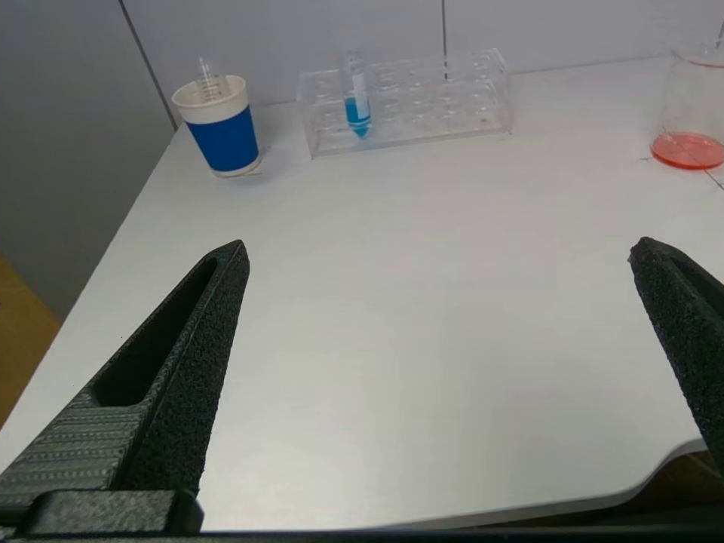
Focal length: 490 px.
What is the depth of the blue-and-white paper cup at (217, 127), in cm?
50.6
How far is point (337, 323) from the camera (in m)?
0.375
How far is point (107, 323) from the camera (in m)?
0.401
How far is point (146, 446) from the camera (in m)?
0.072
